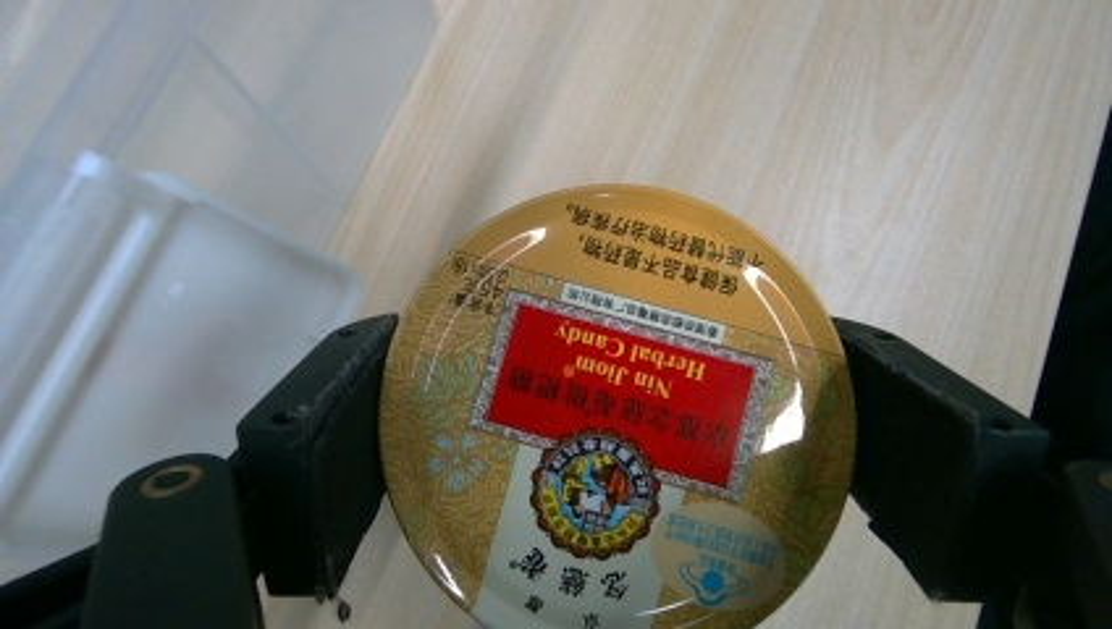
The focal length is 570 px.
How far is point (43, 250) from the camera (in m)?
0.09
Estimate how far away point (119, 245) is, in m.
0.09
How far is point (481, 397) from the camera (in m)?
0.08
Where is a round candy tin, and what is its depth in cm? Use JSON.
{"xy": [620, 397], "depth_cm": 7.7}
